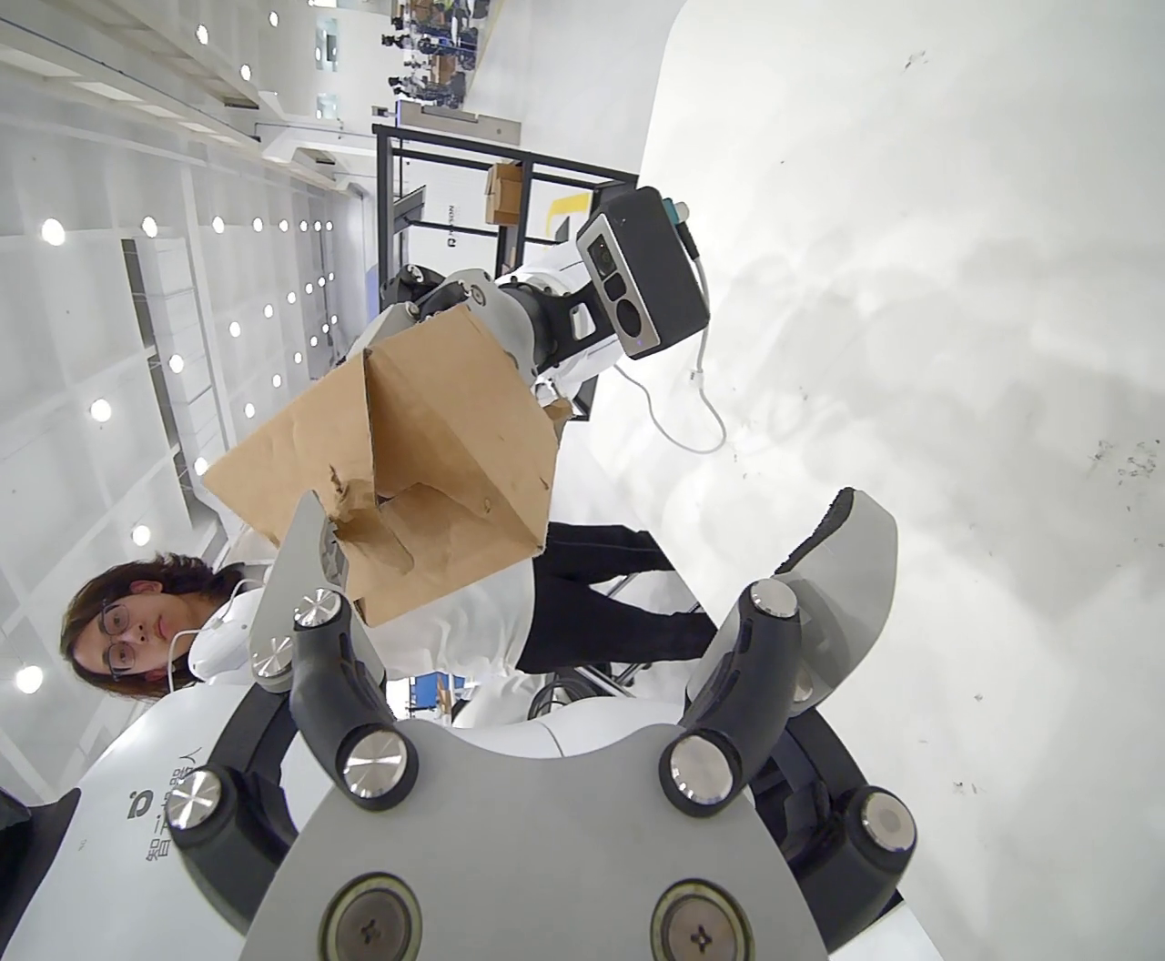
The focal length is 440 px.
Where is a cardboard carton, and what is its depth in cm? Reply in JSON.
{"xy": [426, 449], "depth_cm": 13.8}
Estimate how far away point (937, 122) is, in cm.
23.4
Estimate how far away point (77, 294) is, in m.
3.006
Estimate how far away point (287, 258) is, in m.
5.359
